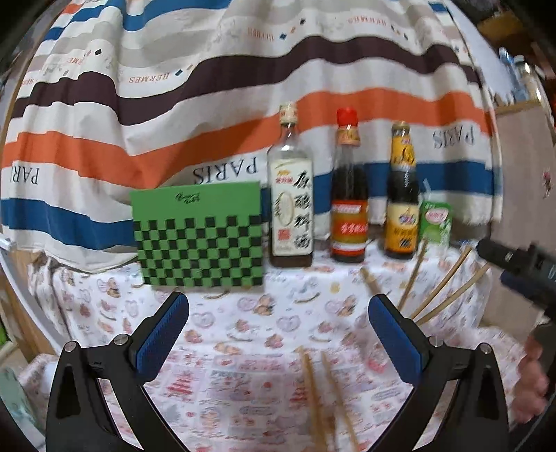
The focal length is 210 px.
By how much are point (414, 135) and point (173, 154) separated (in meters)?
0.437

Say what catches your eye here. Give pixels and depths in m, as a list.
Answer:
- green box (200, 236): 0.248 m
- carton (436, 223): 0.322 m
- striped cloth (209, 104): 0.275 m

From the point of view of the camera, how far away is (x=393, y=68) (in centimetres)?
27.1

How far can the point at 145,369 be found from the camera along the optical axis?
5.6cm

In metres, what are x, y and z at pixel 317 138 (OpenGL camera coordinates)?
(0.065, 0.150, -0.315)

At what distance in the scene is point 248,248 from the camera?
25.7 cm

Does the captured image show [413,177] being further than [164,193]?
Yes

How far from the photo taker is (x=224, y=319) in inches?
11.68

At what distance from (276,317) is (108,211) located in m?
0.326

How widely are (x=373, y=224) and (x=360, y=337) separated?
219 millimetres

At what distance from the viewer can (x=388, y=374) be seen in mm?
227

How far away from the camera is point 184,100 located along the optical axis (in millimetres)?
254

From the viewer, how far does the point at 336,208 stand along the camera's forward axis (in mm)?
327

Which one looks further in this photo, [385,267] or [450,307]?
[450,307]

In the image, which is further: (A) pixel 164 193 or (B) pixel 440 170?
(B) pixel 440 170

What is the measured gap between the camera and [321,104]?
0.302 meters

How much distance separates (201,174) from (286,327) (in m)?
0.305

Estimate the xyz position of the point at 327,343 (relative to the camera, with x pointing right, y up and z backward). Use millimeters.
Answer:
(87, -191, -322)
